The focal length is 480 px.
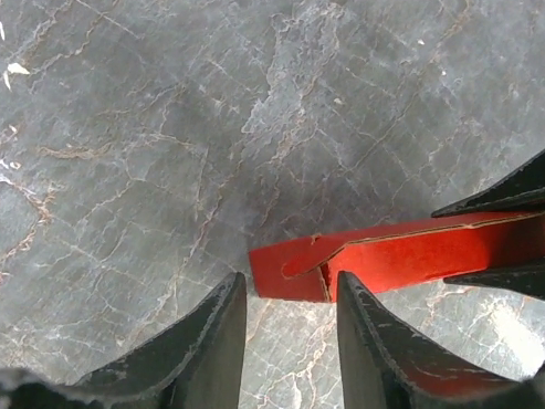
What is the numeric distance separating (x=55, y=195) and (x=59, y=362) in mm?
73

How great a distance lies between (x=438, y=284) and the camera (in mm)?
285

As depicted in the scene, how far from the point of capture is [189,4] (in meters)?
0.24

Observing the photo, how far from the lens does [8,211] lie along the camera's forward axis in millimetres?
209

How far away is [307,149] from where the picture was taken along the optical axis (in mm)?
261

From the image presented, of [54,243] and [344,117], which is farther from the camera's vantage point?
[344,117]

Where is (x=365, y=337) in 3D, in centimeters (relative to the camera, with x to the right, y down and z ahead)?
(1.8, 2.6, 9.2)

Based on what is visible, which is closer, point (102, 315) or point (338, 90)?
point (102, 315)

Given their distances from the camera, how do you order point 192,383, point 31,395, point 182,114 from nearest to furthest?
point 31,395, point 192,383, point 182,114

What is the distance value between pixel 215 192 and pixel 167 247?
35 mm

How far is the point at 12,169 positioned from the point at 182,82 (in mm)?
87

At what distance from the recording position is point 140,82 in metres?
0.23

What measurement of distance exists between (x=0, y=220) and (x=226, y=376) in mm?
152

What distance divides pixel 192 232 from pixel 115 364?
0.15 meters

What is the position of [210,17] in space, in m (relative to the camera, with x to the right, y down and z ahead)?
(-0.031, -0.095, 0.248)

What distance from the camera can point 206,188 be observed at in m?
0.24

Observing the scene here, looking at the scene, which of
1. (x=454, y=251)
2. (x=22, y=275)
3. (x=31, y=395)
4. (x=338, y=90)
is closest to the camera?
(x=31, y=395)

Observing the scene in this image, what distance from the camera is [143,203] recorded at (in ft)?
0.75

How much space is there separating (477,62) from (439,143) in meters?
0.07

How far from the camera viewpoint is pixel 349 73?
27.5 centimetres

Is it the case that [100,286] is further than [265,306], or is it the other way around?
[265,306]

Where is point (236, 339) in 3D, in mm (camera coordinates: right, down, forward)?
(-9, 33, 117)

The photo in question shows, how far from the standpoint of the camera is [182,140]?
238 mm
